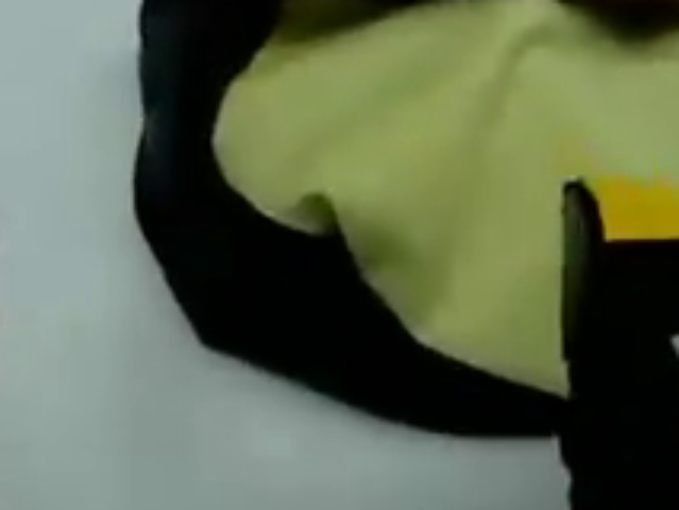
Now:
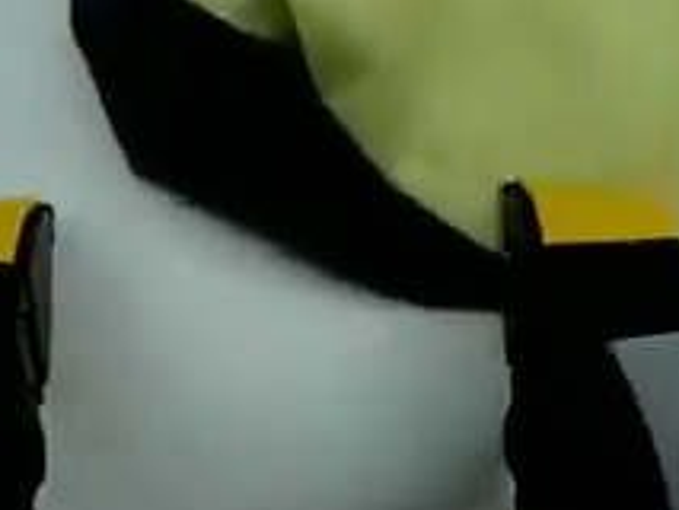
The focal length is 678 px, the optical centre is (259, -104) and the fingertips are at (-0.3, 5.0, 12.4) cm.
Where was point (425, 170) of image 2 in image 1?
[462, 326]
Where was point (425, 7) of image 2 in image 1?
[456, 187]
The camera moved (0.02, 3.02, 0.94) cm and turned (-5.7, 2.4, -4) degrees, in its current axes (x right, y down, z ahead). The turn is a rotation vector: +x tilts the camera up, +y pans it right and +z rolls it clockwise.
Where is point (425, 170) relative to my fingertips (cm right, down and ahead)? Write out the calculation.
Match in image 1: (462, 326)
Lens distortion: too large to triangulate
Depth by eye ≈ 12.0 cm
Right of the camera ≈ 3.2 cm
Down from the camera ≈ 5.3 cm
From the fingertips = (right, down, depth) − fingertips = (3.2, 5.3, 12.0) − (-0.3, 5.0, 12.4) = (3.5, 0.3, -0.4) cm
Between the fingers? maybe
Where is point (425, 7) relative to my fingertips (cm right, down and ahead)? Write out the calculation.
Match in image 1: (456, 187)
Lens distortion: too large to triangulate
Depth by eye ≈ 13.4 cm
Right of the camera ≈ 3.4 cm
Down from the camera ≈ 2.3 cm
From the fingertips = (right, down, depth) − fingertips = (3.4, 2.3, 13.4) − (-0.3, 5.0, 12.4) = (3.7, -2.7, 1.0) cm
Between the fingers? no
